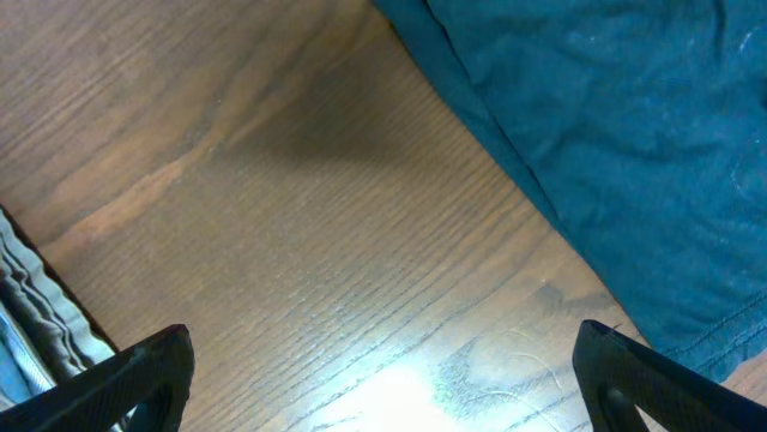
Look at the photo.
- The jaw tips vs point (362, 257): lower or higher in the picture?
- lower
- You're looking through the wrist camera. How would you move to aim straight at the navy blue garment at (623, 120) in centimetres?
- right: 14.3 cm / up: 2.7 cm
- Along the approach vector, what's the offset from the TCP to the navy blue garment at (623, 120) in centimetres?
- 16.0 cm
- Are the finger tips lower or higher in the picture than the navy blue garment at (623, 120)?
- lower
